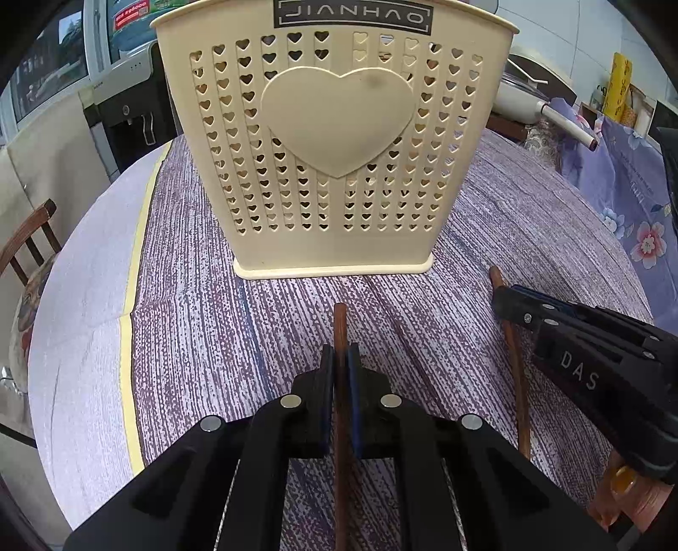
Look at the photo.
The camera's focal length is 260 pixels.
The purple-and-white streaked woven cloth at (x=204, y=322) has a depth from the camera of 13.7 cm.
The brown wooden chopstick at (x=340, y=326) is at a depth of 13.8 cm.
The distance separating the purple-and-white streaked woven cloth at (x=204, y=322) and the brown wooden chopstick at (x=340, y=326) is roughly 8.0 cm.
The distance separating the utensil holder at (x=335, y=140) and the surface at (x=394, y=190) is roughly 3.8 cm.
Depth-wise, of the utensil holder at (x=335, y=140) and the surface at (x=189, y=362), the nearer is the utensil holder at (x=335, y=140).
